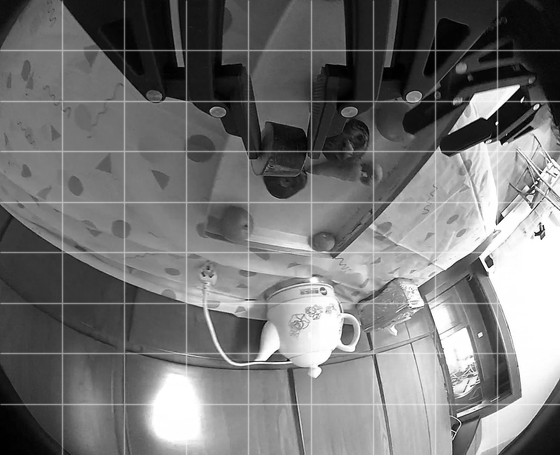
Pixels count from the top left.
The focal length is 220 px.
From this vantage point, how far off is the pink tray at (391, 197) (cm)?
In camera coordinates, the pink tray at (391, 197) has a depth of 22.9 centimeters.
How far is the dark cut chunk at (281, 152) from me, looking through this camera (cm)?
Seen from the camera, the dark cut chunk at (281, 152) lies at a depth of 11.3 centimeters.
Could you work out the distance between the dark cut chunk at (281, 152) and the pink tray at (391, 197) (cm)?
The distance separating the dark cut chunk at (281, 152) and the pink tray at (391, 197) is roughly 17.2 centimeters.
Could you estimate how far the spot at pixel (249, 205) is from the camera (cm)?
The distance from the camera to the spot at pixel (249, 205) is 24.6 centimeters.
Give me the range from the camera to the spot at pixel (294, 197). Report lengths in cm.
The spot at pixel (294, 197) sits 24.7 centimeters from the camera.
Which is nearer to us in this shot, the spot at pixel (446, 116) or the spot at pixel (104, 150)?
Of the spot at pixel (446, 116) and the spot at pixel (104, 150), nearest the camera position is the spot at pixel (446, 116).
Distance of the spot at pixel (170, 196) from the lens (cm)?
The scene depth at the spot at pixel (170, 196) is 22.8 centimeters.
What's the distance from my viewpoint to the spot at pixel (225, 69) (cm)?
Measured from the camera, the spot at pixel (225, 69) is 6.4 centimeters away.
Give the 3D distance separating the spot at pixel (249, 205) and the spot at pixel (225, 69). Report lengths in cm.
distance from the spot at pixel (249, 205) to the spot at pixel (225, 69) is roughly 18.9 centimeters
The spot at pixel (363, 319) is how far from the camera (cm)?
The spot at pixel (363, 319) has a depth from the camera of 53.5 centimeters.
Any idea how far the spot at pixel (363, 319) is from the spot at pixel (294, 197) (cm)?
Straight-line distance, the spot at pixel (363, 319) to the spot at pixel (294, 197): 48.6 centimeters.
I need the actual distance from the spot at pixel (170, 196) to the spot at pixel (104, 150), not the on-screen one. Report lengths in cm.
The 3D distance between the spot at pixel (170, 196) and the spot at pixel (104, 150) comes to 10.3 centimeters.
